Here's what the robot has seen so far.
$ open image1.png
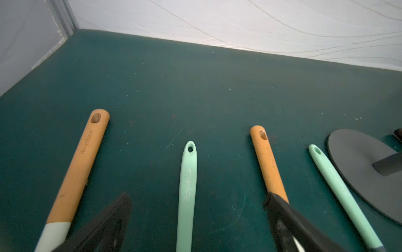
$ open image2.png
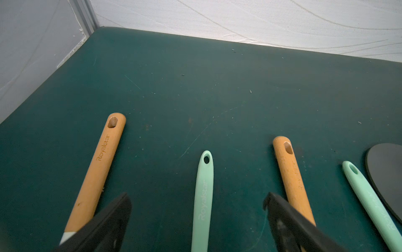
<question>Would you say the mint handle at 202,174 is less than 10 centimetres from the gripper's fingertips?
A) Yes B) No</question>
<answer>A</answer>
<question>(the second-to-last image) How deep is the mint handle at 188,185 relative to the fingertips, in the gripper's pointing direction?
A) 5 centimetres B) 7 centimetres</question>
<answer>A</answer>
